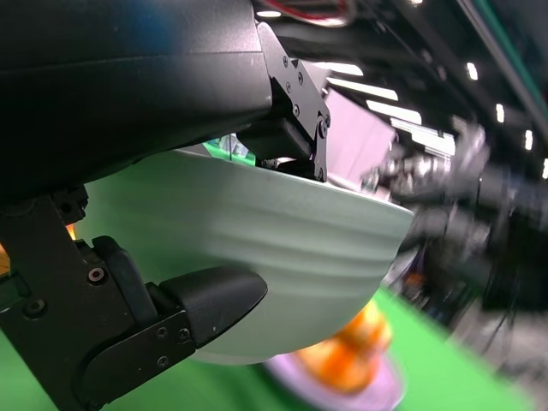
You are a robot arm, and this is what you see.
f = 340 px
- Give me the range from the camera to point (x=301, y=361). (in cm) Leave out the unit.
= 38.8
- Out of the bowl at (x=258, y=258) and point (x=376, y=348), which is closer in?
= bowl at (x=258, y=258)
- Check which of point (x=344, y=14) and point (x=281, y=227) is farther from the camera.
= point (x=344, y=14)
- Which is the far one, point (x=54, y=317) or point (x=459, y=26)?
= point (x=459, y=26)
- I need the actual distance from the bowl at (x=258, y=258) to point (x=281, y=227), not the on-screen one. (in cm) Leave out the unit.
= 1.2
